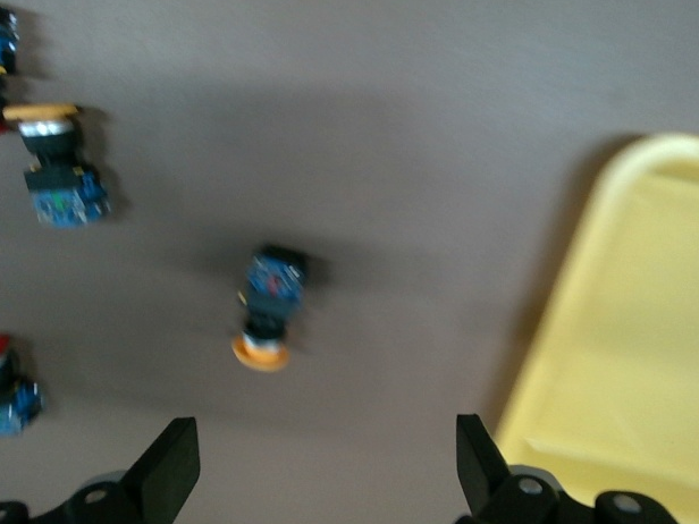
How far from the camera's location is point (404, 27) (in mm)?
251

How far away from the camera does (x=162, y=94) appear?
0.282 m

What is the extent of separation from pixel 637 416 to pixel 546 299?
12.1 cm

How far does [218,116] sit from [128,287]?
0.491 feet

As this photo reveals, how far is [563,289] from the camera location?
26.9cm

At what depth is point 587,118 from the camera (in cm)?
25.3

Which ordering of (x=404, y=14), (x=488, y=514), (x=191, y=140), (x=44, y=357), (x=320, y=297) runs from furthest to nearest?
(x=44, y=357) > (x=320, y=297) > (x=191, y=140) > (x=404, y=14) > (x=488, y=514)

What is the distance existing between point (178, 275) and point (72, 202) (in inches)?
3.25

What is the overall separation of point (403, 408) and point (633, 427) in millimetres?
171

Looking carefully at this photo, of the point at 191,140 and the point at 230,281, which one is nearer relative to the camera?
the point at 191,140

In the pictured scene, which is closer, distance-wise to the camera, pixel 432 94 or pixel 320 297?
pixel 432 94

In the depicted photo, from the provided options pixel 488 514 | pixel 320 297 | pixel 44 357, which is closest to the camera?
pixel 488 514

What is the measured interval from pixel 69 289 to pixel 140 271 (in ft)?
0.210

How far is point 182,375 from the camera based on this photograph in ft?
1.165

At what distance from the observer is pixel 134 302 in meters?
0.337

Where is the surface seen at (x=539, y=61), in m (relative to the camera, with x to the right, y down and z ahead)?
(0.108, -0.114, 0.247)

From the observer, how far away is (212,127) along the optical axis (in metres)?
0.285

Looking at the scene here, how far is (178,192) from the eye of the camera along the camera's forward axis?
0.994 feet

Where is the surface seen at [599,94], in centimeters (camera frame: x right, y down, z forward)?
(14.4, -9.6, 24.8)

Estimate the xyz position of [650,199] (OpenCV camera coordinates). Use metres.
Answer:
(0.185, -0.039, 0.264)

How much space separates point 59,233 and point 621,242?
39.1 centimetres

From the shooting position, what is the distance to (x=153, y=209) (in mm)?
310

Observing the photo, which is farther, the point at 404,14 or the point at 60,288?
the point at 60,288
